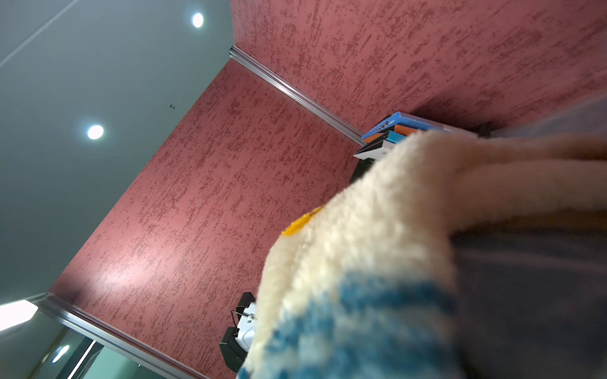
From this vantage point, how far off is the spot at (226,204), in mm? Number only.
808
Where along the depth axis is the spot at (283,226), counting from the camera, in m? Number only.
0.841
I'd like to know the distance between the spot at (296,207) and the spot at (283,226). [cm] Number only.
8.8
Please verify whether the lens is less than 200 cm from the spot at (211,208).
yes
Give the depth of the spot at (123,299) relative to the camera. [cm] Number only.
68.4
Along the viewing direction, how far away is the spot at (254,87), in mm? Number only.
924
